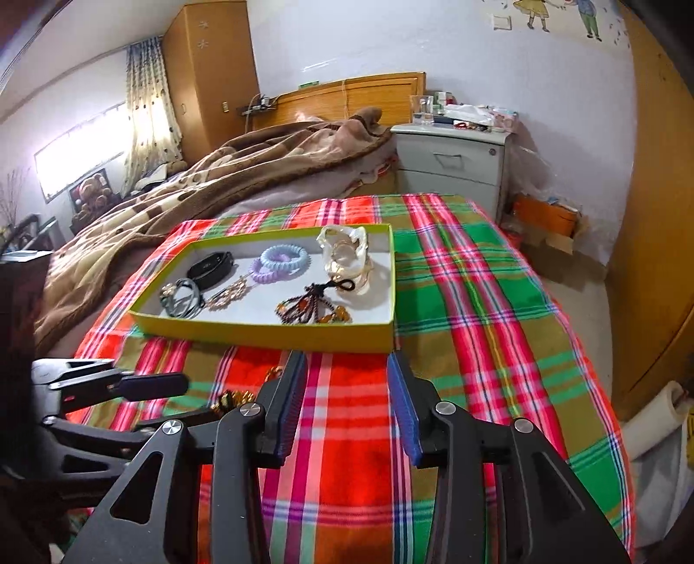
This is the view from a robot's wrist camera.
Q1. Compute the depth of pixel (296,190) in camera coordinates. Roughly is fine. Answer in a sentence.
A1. The depth of pixel (296,190) is 0.67 metres.

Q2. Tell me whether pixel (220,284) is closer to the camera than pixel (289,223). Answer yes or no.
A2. yes

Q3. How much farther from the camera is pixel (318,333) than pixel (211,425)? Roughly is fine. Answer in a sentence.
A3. The extra depth of pixel (318,333) over pixel (211,425) is 0.11 metres.

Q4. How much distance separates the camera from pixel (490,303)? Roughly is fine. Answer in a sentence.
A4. Judging by eye, pixel (490,303) is 0.22 metres from the camera.

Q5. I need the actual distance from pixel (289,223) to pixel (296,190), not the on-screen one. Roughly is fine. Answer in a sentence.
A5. A string stretched from pixel (289,223) to pixel (296,190) would measure 0.33 metres.

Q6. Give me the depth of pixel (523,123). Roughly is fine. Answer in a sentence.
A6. Looking through the camera, pixel (523,123) is about 0.81 metres away.

